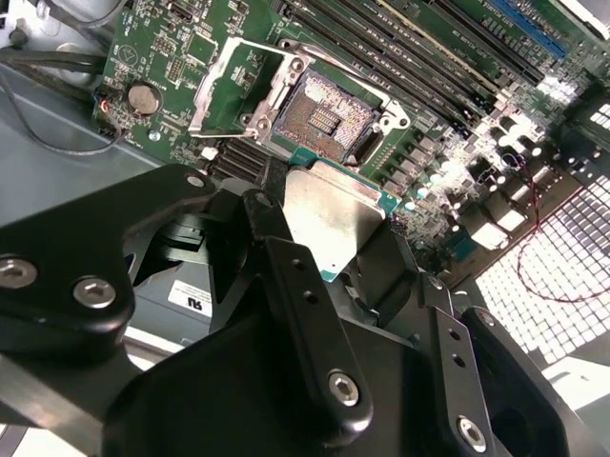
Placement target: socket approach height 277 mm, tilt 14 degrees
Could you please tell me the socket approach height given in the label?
277 mm

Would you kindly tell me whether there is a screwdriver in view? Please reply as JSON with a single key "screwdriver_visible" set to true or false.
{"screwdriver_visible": false}

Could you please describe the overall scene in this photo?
A black robotic gripper is holding a metal-topped processor near an open socket on a green circuit board. The board sits inside a grey metal case, with cables at the upper left and a thin red wire on the right.

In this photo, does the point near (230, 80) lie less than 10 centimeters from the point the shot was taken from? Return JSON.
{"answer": false}

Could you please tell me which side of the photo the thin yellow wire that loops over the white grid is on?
The thin wire looping over the white grid is red rather than yellow, and it is on the right side.

